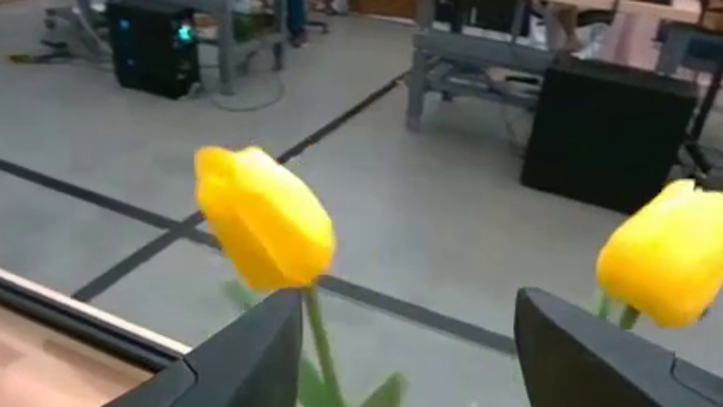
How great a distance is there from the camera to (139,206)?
7.444ft

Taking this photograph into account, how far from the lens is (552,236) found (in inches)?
89.34

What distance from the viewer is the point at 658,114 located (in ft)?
7.24

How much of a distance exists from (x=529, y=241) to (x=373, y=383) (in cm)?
98.9

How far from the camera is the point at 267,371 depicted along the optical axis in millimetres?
78

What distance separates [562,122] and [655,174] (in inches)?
17.21

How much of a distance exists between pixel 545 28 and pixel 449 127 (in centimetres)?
72.9

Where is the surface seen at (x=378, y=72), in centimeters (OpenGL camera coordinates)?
(12.0, 89.0, -384.7)

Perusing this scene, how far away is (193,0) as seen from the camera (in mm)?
3165

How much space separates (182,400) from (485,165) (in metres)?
2.79

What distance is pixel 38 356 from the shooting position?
1.647ft

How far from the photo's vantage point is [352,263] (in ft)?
6.75

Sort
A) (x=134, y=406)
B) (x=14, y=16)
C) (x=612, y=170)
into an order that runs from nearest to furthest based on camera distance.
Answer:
(x=134, y=406) < (x=612, y=170) < (x=14, y=16)

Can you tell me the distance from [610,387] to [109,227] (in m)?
2.29

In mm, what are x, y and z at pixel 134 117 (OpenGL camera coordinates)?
(-1213, 459, -3017)

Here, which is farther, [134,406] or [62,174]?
[62,174]

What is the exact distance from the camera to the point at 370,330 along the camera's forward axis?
1.76 meters

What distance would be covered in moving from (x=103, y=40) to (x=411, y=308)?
9.914 ft

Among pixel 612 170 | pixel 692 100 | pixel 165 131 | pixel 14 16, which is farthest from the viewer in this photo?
pixel 14 16

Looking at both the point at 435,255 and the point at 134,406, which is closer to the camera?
the point at 134,406

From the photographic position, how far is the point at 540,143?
2.49 m

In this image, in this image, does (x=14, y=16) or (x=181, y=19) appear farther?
(x=14, y=16)

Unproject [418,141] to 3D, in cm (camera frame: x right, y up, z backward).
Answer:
(30.2, 32.6, -297.1)
